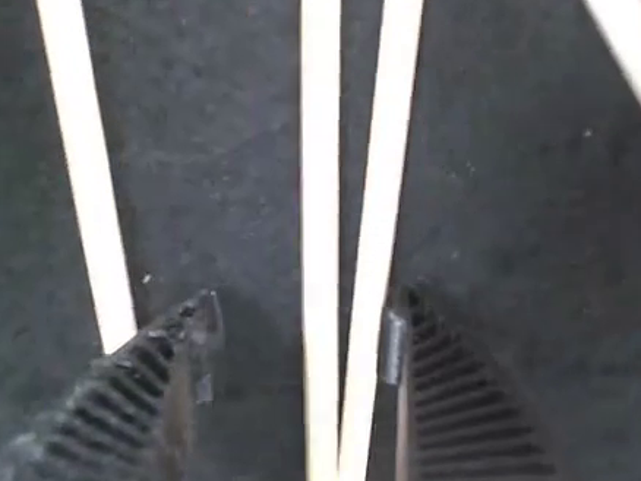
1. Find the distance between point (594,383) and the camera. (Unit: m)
0.139 metres.
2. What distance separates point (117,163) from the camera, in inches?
4.4 inches.
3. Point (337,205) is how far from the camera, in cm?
12.1 centimetres.
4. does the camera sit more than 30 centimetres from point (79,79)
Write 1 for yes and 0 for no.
0
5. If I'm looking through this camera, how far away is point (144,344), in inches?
4.3 inches.
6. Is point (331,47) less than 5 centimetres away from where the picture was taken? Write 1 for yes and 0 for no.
0
